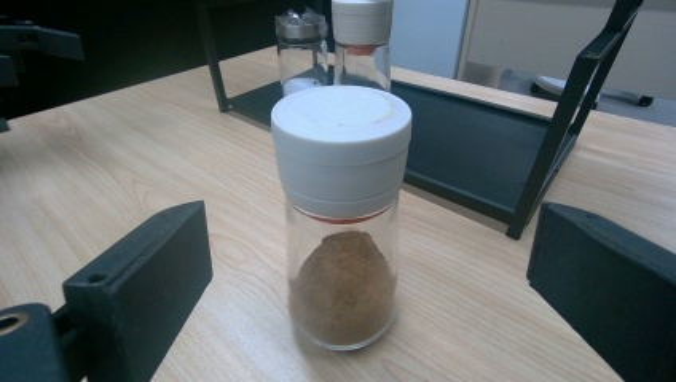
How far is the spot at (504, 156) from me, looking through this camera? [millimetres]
Depth: 392 millimetres.
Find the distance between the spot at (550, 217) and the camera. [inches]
Estimated at 3.3 inches.
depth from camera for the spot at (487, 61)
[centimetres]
Its depth is about 166.1 centimetres.
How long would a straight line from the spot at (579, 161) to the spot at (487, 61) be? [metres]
About 1.460 metres.
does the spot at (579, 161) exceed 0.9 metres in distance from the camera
No
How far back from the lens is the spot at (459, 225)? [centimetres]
Maybe 31.7 centimetres.
